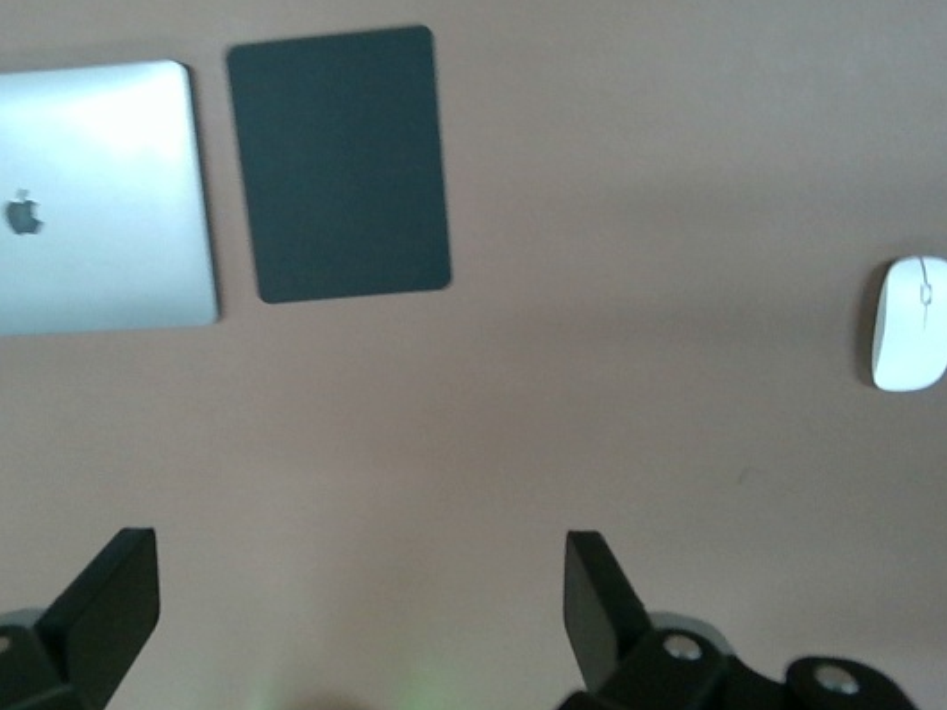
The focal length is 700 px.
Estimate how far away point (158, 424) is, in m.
0.61
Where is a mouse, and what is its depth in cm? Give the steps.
Position in the image: (915, 322)
Edge pixels: (908, 390), (926, 255)
Size in the image = √((926 − 908)² + (390 − 255)²) = 136 px
Actual size ≈ 11.3 cm
Depth = focal length × actual size ÷ size in the image = 700 × 11.3 ÷ 136 = 58.2 cm
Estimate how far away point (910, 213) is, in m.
0.55
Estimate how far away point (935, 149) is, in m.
0.54
